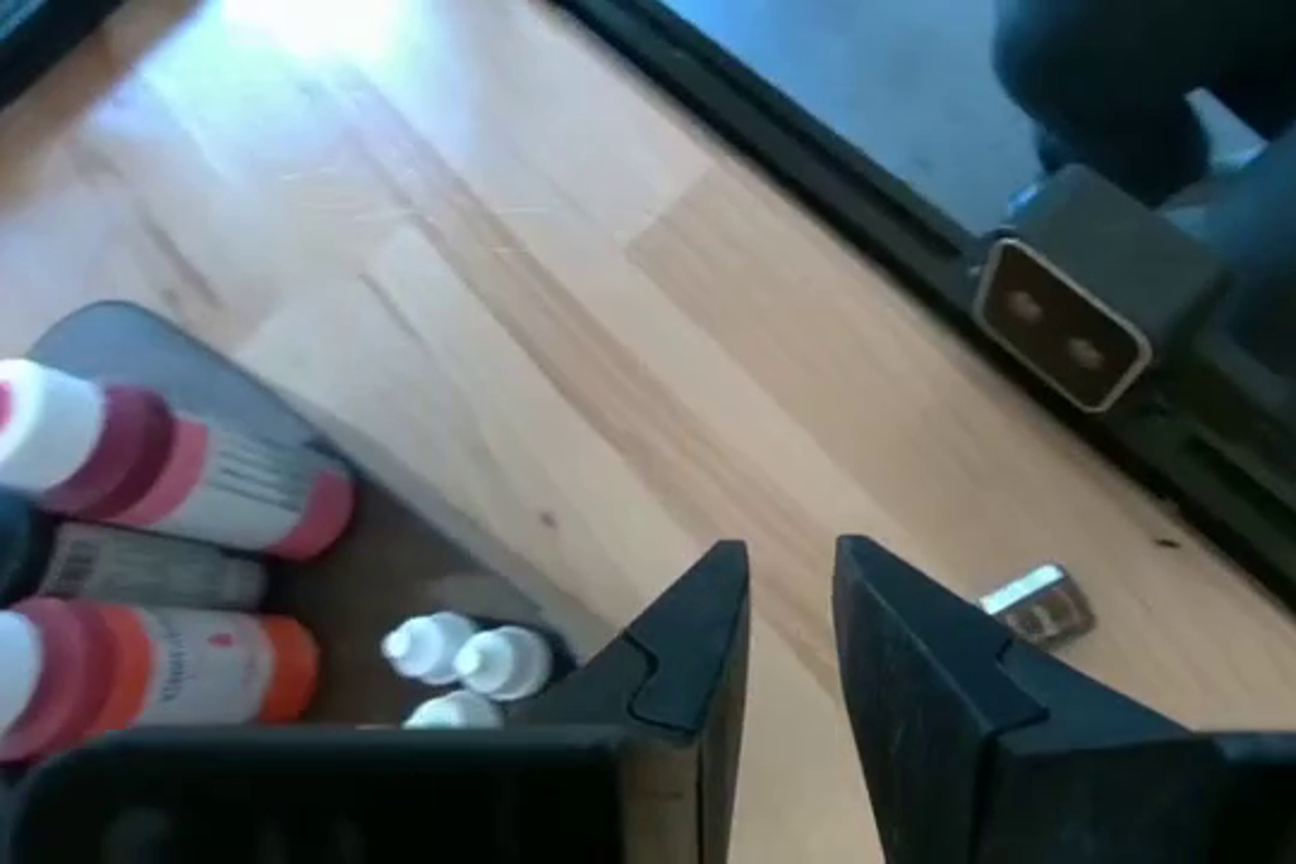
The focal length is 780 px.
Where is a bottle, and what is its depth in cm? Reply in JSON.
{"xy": [78, 442], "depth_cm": 17.8}
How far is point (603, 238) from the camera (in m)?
0.259
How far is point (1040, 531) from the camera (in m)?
0.202
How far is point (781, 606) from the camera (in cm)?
21.3
